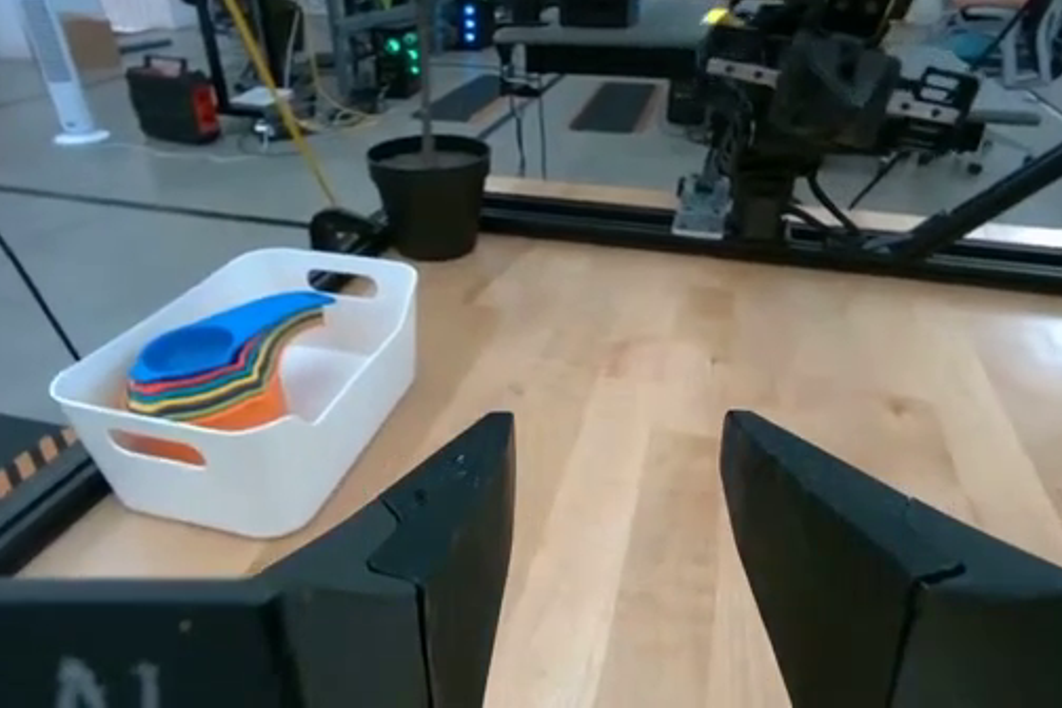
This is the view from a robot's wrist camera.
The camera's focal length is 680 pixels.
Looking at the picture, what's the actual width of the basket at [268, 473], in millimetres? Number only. 212
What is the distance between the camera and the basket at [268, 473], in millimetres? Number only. 346
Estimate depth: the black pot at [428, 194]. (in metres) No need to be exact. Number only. 0.64
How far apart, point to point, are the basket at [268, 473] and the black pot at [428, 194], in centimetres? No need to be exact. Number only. 36
